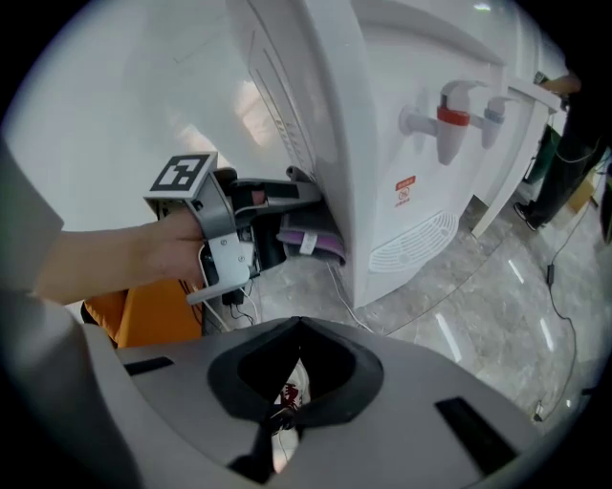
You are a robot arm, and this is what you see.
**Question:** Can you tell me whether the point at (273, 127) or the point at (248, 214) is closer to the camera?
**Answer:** point at (248, 214)

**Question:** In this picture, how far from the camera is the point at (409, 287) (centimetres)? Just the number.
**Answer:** 51.7

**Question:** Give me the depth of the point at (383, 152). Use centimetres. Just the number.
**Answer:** 11.0

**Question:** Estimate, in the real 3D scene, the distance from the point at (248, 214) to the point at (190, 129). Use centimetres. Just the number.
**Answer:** 46.2

